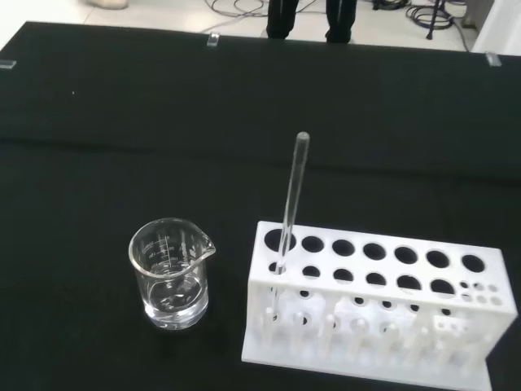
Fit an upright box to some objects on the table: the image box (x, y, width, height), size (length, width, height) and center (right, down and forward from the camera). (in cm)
1. clear glass beaker: [129, 218, 87, 112], [6.9, 6.7, 9.8], [-8.2, 7.9, 47.6] cm

